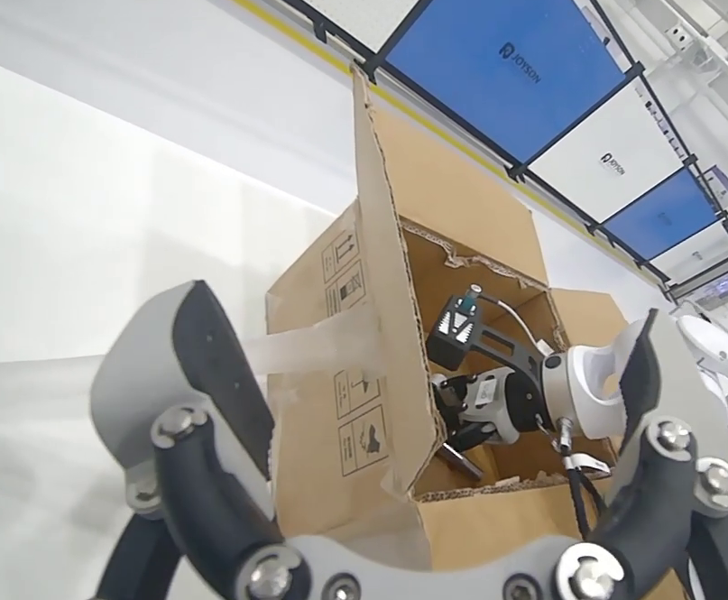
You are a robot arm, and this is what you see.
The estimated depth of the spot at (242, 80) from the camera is 5.6 feet.
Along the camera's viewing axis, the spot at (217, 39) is 5.7 feet out.
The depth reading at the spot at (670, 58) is 19.4 feet.
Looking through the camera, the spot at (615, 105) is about 9.1 feet away.
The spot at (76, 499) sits 1.0 feet from the camera.
